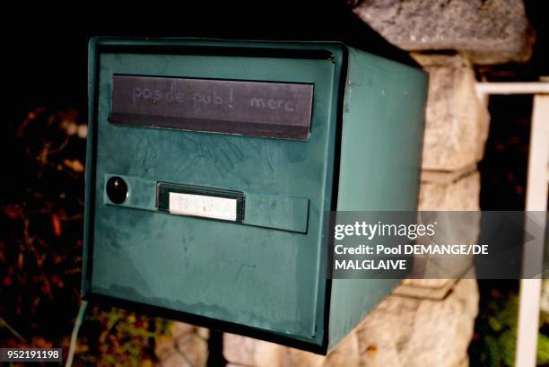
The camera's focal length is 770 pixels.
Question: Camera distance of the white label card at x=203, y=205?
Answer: around 87.3 cm

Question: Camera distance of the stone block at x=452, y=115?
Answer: around 106.2 cm

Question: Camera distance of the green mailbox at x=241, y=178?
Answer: around 85.3 cm

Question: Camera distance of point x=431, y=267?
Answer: around 110.6 cm

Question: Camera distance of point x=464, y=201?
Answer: around 111.8 cm

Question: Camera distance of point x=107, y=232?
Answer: around 93.3 cm

